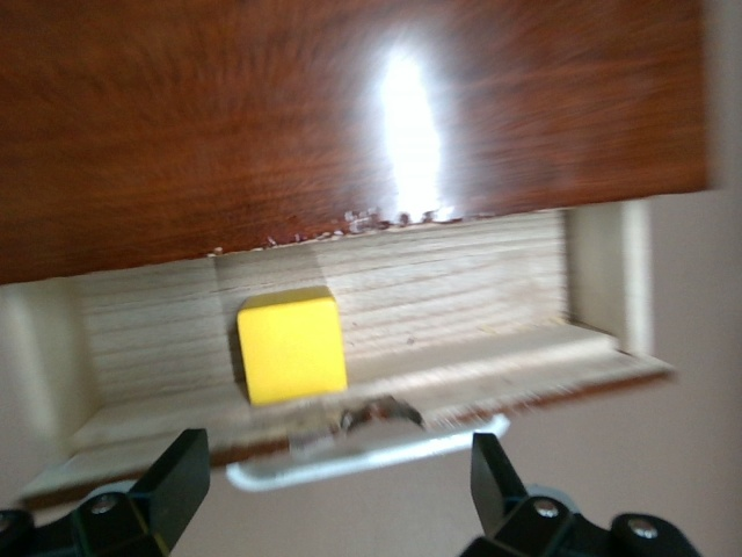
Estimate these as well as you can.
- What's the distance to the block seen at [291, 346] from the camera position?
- I'd say 234 millimeters.
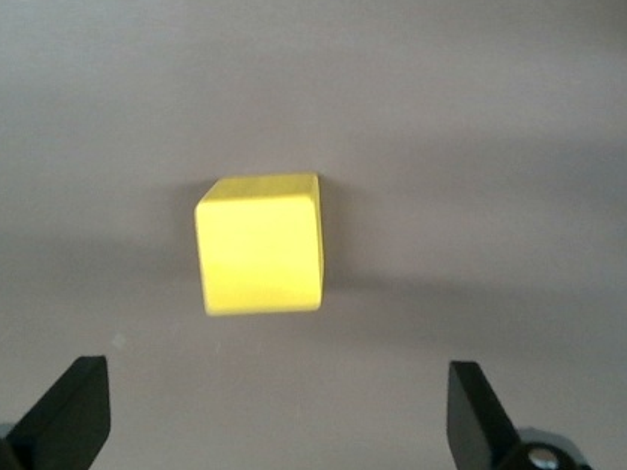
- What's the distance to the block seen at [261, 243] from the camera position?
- I'd say 238 millimeters.
